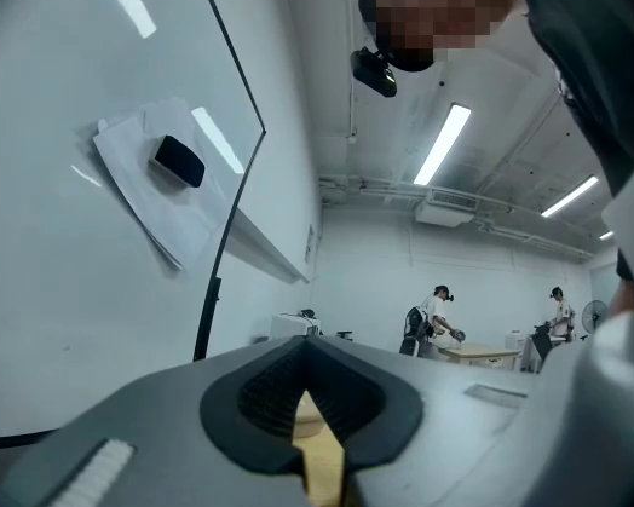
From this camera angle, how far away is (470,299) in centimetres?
283.3

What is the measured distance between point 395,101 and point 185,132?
235.6 cm

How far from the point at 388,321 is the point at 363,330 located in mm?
461

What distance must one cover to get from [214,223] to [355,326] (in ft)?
9.649

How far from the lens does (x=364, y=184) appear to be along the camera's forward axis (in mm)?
2605

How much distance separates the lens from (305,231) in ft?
7.542

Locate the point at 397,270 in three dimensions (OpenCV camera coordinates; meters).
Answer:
(1.432, 0.303, 3.115)

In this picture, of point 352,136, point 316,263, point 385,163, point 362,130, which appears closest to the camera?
point 352,136

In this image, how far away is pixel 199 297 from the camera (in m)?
0.409

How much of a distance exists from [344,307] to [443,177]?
2.791 m

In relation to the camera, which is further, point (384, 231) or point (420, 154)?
point (384, 231)

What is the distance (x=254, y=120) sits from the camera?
0.533 m

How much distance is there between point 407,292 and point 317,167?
2558mm

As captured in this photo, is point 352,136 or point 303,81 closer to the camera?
point 303,81

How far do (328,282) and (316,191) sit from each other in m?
1.546

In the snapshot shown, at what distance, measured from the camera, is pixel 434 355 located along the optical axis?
182.2 cm

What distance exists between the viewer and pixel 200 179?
1.069 ft

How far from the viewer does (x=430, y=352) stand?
1.845m

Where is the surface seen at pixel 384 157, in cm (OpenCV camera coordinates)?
(101.1, -142.3, 246.8)

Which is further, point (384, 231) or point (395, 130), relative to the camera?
point (384, 231)

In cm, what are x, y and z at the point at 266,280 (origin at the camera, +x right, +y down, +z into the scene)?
(-46.0, 24.6, 163.1)

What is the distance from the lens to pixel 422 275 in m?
3.051

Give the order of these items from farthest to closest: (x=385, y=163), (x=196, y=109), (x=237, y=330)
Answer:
1. (x=385, y=163)
2. (x=237, y=330)
3. (x=196, y=109)
